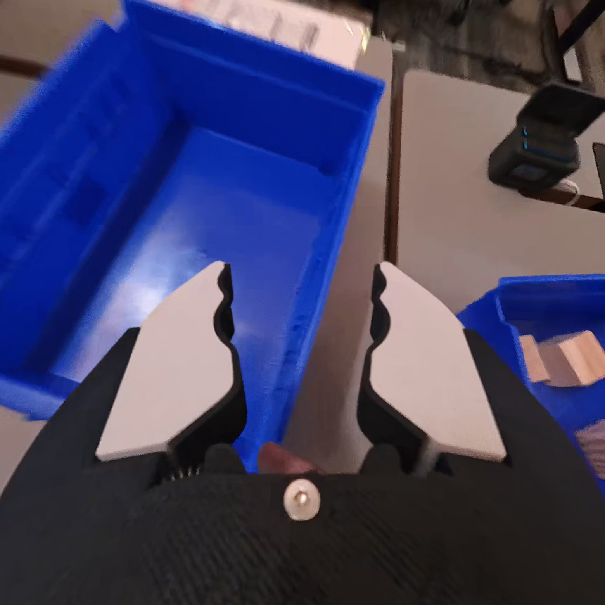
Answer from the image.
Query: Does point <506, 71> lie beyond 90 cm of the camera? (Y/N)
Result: Y
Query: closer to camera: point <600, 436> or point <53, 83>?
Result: point <53, 83>
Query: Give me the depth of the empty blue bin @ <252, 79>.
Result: 24.9 cm
